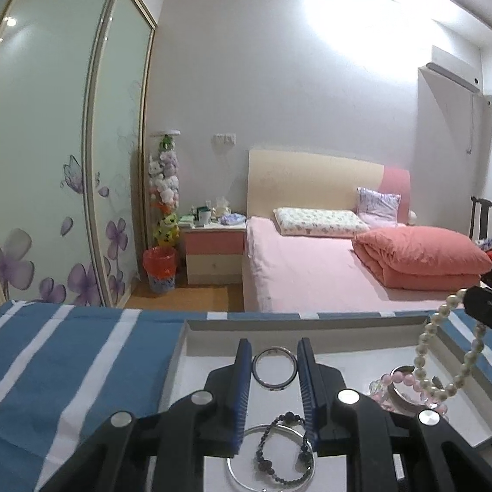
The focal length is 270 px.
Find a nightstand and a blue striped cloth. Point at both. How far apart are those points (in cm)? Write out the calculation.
Nightstand: pixel (214, 248), depth ≈ 190.3 cm
Blue striped cloth: pixel (71, 371), depth ≈ 22.7 cm
Difference in the image plane ≈ 40.5 cm
Depth difference = 190.3 − 22.7 = 167.6 cm
Distance = √(difference in the image plane² + depth difference²) = √(40.5² + 167.6²) = 172.4 cm
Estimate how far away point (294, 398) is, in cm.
24.2
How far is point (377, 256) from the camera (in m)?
1.336
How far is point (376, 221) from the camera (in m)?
1.997
